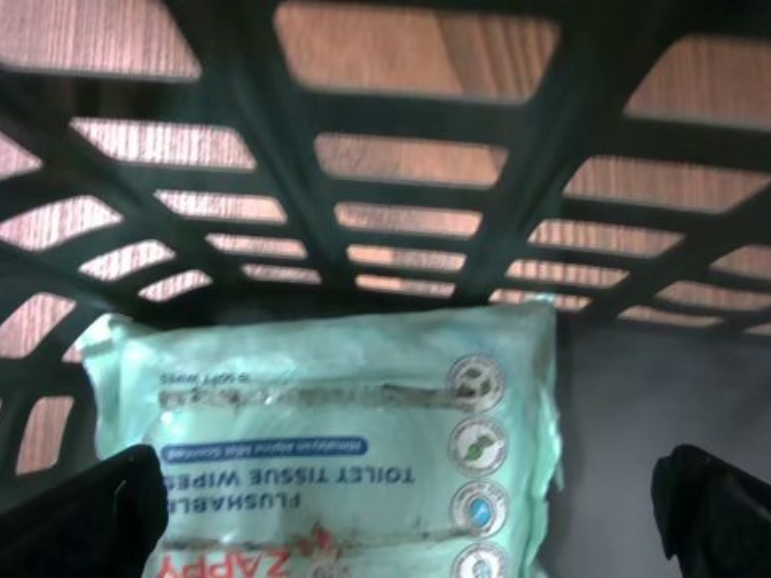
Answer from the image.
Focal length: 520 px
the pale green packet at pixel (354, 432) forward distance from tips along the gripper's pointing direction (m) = 0.027
